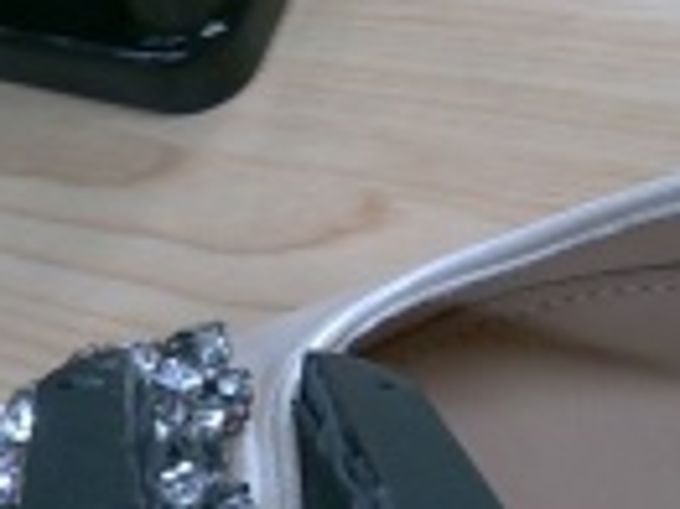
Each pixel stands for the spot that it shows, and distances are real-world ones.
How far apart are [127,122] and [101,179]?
11mm

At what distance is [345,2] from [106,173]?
4.6 cm

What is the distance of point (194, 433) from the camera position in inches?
3.96

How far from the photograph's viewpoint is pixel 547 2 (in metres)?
0.181

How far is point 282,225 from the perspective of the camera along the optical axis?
16.8 cm

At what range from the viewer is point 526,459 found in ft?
0.432

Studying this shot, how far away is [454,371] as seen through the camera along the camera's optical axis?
0.136 metres

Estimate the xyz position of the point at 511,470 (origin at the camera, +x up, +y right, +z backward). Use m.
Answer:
(-0.025, 0.019, -0.132)

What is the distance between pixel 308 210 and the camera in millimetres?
169

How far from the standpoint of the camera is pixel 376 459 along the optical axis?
8.3 cm

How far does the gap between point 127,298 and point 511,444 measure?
0.205ft

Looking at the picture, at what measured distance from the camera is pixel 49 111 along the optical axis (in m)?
0.184

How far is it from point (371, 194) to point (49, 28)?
5.7cm

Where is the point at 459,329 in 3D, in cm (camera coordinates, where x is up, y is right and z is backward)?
(-0.9, 1.3, -13.5)

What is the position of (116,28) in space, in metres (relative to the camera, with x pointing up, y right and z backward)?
(0.034, -0.034, -0.174)

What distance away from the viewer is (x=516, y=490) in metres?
0.130
